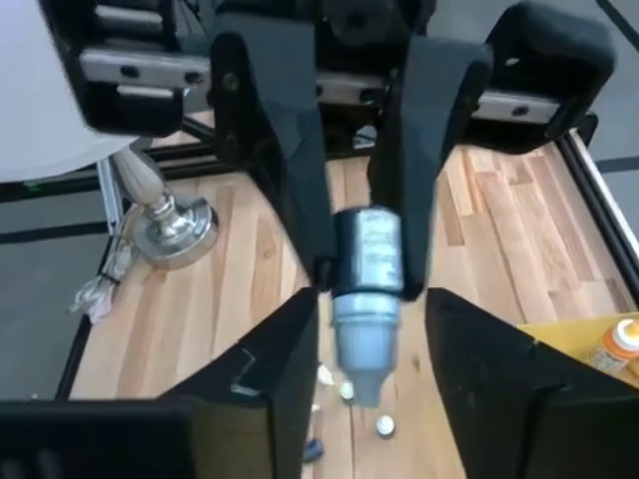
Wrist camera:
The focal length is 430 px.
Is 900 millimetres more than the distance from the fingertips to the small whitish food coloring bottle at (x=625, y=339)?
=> Yes.
